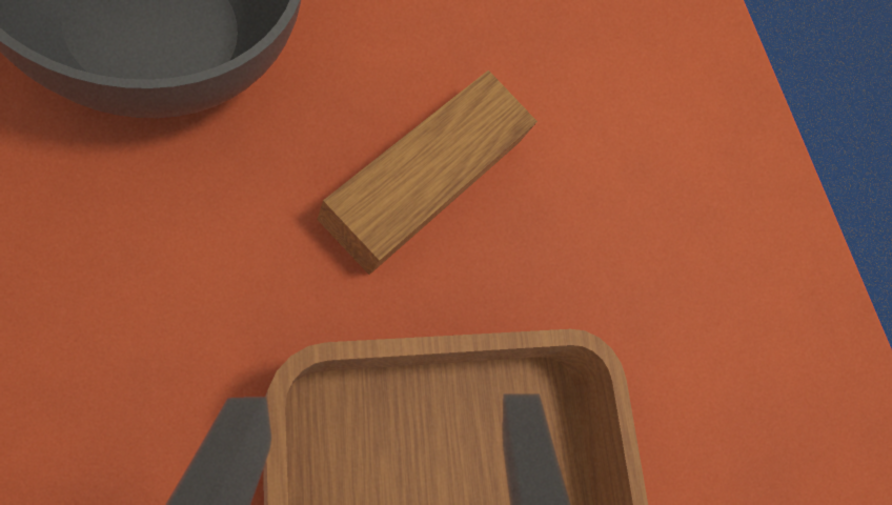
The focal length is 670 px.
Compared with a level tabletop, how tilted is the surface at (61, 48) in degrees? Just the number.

41

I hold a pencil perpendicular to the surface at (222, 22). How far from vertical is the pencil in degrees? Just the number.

0

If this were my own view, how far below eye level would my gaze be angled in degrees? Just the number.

66

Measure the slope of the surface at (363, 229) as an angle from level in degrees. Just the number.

0

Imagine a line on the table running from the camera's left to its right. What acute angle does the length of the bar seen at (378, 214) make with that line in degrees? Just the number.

46

